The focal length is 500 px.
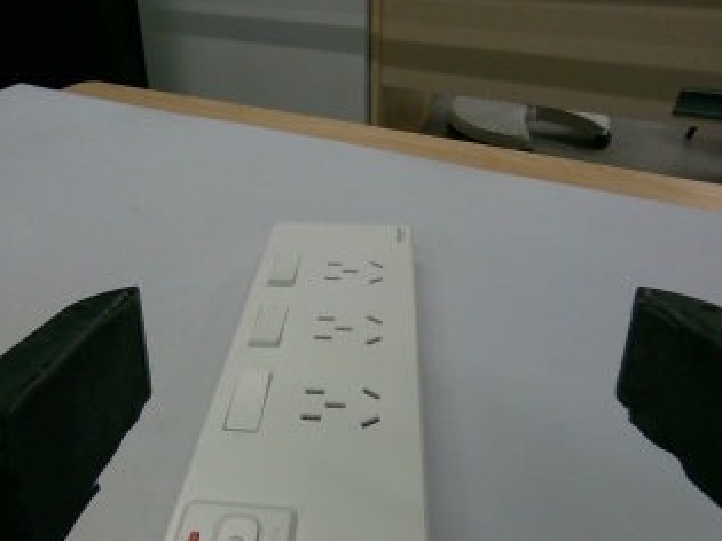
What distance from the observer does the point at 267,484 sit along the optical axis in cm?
17.2

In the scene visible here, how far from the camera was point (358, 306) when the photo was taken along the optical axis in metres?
0.247

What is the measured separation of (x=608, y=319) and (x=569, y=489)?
110 mm

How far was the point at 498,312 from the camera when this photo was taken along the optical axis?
27.9cm

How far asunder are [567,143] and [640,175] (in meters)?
1.580

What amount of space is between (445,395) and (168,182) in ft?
0.950

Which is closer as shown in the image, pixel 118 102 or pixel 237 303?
pixel 237 303

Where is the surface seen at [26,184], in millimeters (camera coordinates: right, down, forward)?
(-279, -72, 400)

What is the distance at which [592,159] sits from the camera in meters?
1.784

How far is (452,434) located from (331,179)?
244mm

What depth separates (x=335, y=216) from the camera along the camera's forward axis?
0.358m

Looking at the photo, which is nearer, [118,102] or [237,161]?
[237,161]

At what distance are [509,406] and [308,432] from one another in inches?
3.78

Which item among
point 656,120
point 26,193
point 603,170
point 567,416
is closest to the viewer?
point 567,416

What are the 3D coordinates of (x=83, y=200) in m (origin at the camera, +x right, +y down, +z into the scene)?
(-0.217, -0.055, 0.378)

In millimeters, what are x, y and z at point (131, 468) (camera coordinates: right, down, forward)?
(-95, 82, 200)

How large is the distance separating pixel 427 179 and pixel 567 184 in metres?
0.126

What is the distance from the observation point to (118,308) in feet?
0.262

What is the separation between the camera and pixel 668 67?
4.004 feet

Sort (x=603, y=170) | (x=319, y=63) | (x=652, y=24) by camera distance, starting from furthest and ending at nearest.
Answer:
(x=319, y=63) → (x=652, y=24) → (x=603, y=170)

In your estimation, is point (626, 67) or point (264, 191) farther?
point (626, 67)

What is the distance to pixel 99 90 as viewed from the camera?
0.645 meters

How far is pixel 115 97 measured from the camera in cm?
61.9
